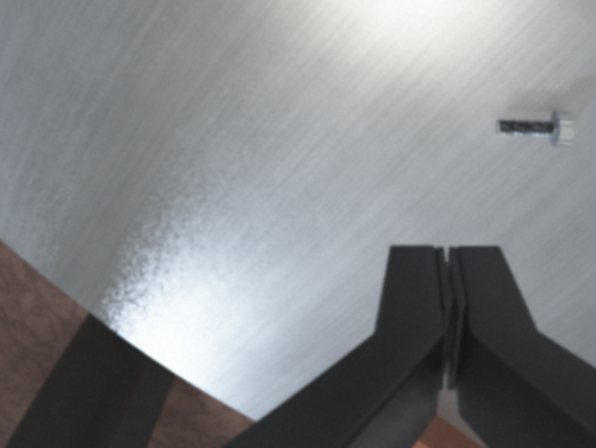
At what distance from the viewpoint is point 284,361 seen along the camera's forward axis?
18.4cm

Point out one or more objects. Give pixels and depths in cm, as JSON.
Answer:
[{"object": "bolt", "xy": [550, 128], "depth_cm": 11.9}]

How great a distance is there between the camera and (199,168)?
0.488 feet

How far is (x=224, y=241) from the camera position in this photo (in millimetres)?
161

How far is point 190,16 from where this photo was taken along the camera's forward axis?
4.97 inches

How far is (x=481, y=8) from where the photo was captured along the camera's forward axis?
0.113 metres

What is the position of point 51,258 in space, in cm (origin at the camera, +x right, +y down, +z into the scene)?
(-9.1, 1.4, 17.9)

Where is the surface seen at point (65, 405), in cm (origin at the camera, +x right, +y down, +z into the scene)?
(-21.9, 16.9, 43.8)

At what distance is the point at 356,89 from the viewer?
0.424 feet

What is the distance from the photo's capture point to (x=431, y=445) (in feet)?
0.563

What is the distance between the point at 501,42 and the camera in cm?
11.6
